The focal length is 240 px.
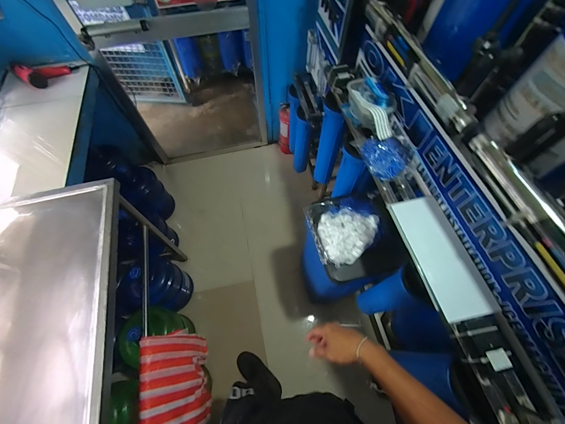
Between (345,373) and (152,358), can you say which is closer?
(152,358)

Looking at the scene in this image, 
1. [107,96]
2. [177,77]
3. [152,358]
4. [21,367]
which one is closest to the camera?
[21,367]

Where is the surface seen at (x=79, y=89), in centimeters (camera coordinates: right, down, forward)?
(-98.3, -59.1, 117.1)

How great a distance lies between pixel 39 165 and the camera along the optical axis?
3.866ft

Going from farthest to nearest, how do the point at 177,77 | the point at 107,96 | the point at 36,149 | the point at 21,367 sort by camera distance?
1. the point at 177,77
2. the point at 107,96
3. the point at 36,149
4. the point at 21,367

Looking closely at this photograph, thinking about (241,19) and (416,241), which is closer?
(416,241)

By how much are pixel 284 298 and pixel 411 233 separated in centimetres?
109.6

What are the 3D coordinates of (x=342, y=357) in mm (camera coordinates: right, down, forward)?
(121, 290, 485)

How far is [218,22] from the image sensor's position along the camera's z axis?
1.261 m

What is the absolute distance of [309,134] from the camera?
1.435 meters

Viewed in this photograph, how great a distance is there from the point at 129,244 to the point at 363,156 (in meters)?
1.304

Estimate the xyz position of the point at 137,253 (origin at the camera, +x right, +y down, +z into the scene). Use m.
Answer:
(-0.832, 0.239, 1.390)

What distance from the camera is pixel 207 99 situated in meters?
2.434

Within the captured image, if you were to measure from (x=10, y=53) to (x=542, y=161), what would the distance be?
199.9 cm

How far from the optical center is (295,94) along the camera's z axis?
1411mm

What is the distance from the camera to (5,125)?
1.098 meters

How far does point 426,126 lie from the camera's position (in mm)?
659

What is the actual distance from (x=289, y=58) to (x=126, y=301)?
165.6 cm

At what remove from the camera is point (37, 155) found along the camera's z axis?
3.883ft

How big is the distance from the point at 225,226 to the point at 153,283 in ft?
2.387

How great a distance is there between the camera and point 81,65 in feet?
4.015

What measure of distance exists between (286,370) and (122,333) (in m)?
0.871

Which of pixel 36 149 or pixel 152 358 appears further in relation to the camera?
pixel 36 149
